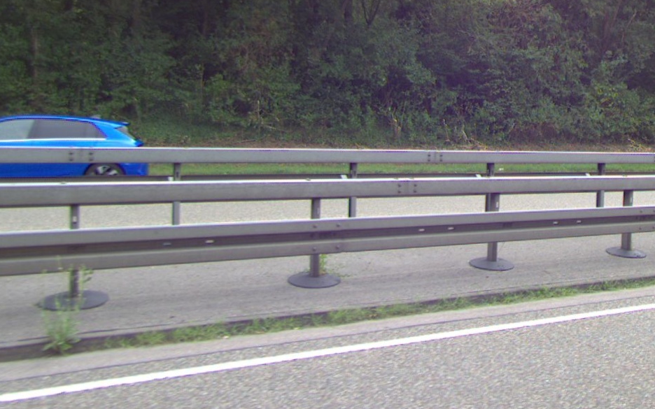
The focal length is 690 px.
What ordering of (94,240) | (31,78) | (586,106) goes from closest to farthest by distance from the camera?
1. (94,240)
2. (31,78)
3. (586,106)

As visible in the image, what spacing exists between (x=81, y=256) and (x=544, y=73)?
88.6ft

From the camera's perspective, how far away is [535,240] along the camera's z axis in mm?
8365

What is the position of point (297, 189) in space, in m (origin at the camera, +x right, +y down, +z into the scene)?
(-0.26, -0.14, 6.59)

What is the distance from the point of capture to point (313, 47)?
85.9 feet

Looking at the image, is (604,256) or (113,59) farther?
(113,59)

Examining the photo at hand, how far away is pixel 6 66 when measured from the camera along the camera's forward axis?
22173mm

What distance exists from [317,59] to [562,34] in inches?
496

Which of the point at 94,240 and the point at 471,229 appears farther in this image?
the point at 471,229

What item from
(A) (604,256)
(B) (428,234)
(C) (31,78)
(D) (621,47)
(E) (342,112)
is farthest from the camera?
(D) (621,47)

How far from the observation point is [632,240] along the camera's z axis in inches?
332

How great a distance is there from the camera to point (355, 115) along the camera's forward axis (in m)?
25.5

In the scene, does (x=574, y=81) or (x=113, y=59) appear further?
(x=574, y=81)

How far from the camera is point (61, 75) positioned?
2294 centimetres

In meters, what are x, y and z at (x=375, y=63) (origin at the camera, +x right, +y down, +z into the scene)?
(1.78, -5.03, 25.60)

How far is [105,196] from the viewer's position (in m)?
6.08

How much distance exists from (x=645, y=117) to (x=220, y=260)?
93.8 feet

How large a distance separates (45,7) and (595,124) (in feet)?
69.9

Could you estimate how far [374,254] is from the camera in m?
7.51

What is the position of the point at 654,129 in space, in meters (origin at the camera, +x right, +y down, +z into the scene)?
(15.85, -3.41, 31.21)

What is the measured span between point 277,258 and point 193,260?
0.80 metres

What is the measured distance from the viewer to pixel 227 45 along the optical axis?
2415 cm

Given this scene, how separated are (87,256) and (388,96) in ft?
69.2
